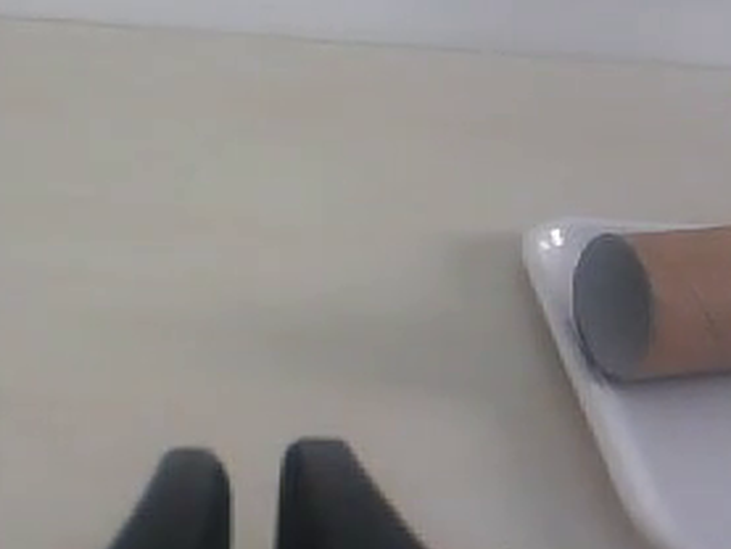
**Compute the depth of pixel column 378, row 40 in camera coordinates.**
About 697 mm.

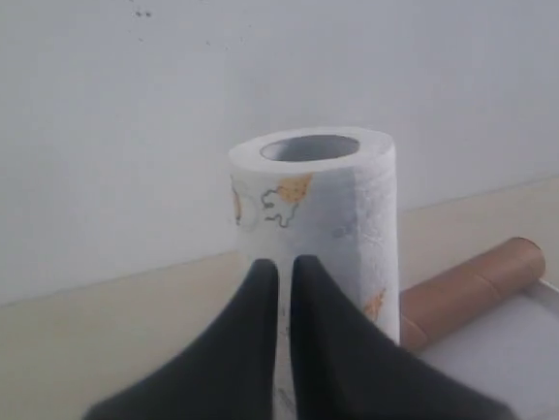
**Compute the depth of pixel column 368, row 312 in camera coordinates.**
About 223 mm.

